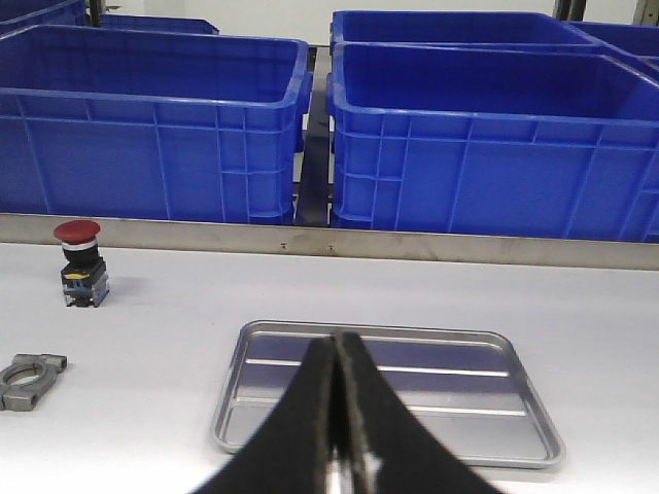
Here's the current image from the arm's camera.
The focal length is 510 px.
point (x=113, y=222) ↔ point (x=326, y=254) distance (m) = 0.252
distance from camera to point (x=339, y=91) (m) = 0.578
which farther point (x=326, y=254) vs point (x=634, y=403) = point (x=326, y=254)
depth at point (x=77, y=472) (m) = 0.318
